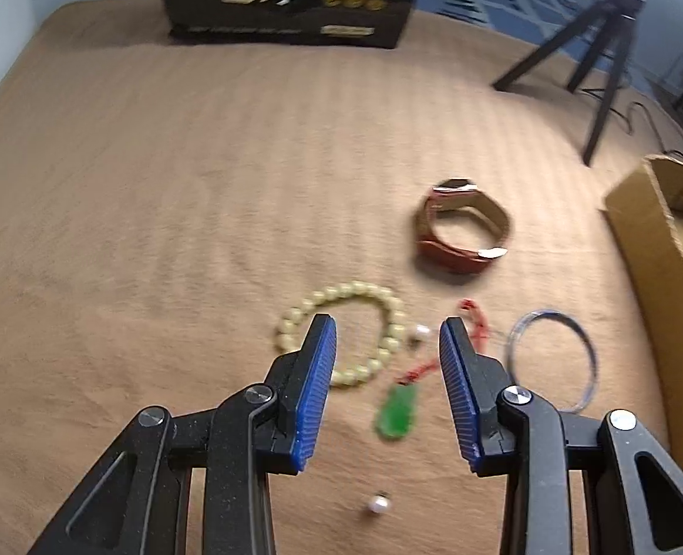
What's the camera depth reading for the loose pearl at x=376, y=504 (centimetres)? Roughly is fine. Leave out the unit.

14

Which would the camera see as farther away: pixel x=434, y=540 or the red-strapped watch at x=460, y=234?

red-strapped watch at x=460, y=234

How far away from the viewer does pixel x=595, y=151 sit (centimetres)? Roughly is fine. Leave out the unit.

27

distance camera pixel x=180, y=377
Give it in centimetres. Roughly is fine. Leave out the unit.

16

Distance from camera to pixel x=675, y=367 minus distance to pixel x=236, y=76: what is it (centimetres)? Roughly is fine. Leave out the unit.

-9

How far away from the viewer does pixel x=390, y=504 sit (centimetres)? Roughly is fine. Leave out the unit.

15

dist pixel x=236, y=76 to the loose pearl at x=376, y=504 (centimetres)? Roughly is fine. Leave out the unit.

31

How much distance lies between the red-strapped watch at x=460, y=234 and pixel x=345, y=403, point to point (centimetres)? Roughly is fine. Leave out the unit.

13

